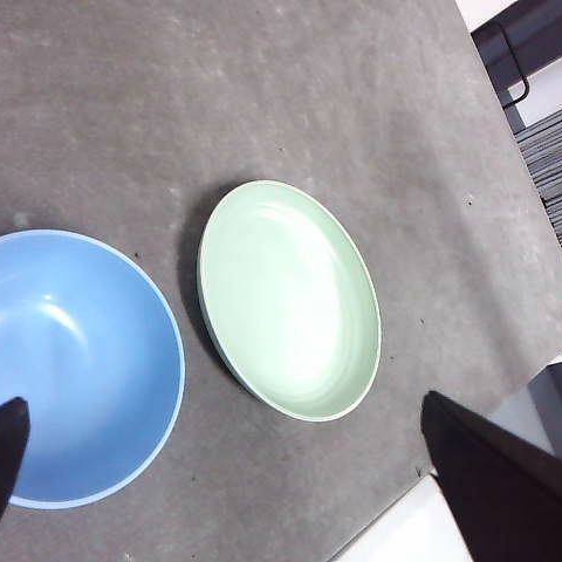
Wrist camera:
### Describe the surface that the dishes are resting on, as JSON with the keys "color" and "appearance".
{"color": "grey-brown", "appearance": "matte and slightly mottled"}

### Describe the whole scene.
A round blue bowl, partly cut off at the left edge, sits beside a shallow, oval, pale green dish on a grey-brown surface. Both dishes look empty. Dark gripper fingers show at the left and right edges of the photo.

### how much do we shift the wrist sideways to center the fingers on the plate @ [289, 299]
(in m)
right by 0.052 m

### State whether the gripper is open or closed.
The gripper is open.

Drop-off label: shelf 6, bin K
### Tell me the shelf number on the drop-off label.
Shelf 6

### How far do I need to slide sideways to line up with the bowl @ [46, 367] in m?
left by 0.105 m

